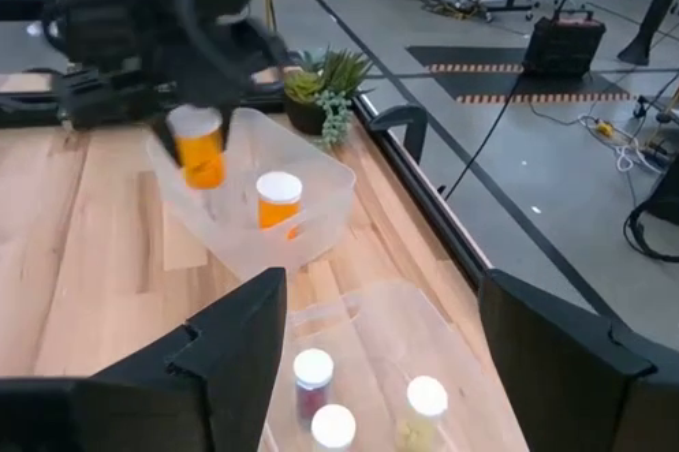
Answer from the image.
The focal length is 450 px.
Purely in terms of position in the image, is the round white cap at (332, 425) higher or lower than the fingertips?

lower

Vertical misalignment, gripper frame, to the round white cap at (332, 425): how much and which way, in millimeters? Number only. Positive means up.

-163

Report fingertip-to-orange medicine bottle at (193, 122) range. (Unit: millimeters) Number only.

289

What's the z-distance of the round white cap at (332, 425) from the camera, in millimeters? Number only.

270

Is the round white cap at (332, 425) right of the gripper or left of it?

left

